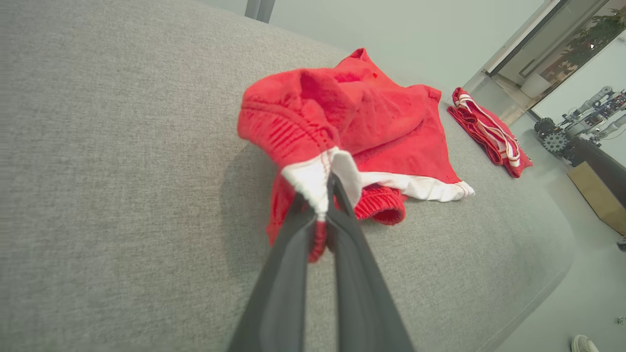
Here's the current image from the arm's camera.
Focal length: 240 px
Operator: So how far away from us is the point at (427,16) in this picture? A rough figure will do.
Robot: about 0.74 m
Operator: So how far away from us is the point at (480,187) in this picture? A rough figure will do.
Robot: about 0.31 m
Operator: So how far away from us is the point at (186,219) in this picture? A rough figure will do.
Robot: about 0.13 m
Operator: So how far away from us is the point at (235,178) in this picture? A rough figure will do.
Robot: about 0.16 m
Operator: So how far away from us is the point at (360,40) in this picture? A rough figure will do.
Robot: about 0.75 m
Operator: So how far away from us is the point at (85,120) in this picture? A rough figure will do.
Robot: about 0.13 m
